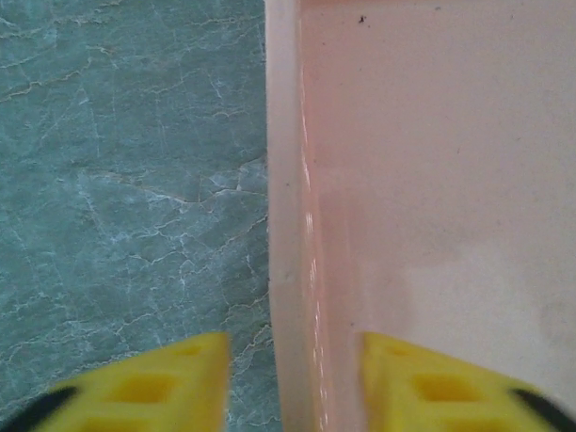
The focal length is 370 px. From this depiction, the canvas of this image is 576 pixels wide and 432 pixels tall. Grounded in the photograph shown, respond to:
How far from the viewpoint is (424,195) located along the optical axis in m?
0.145

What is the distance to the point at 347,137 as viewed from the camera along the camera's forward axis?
145 mm

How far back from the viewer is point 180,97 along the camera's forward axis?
14.8 centimetres

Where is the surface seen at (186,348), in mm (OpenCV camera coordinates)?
(-22, 29, 81)

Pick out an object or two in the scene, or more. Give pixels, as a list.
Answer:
- basket wall (289, 223)

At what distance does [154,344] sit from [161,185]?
6.4 cm

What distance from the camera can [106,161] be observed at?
0.148m

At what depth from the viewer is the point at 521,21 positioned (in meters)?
0.145

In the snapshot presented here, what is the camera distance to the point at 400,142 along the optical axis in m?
0.145

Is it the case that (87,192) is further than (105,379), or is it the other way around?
(87,192)

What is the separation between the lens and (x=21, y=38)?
0.148 meters

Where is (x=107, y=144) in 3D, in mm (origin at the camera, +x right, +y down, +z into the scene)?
(-73, -29, 148)

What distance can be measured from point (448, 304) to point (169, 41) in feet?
0.507

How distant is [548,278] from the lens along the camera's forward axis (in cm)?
14.5

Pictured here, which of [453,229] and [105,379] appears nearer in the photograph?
[105,379]

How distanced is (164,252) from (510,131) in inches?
5.79

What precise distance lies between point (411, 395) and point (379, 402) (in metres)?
0.013

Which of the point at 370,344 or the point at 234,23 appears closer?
the point at 370,344
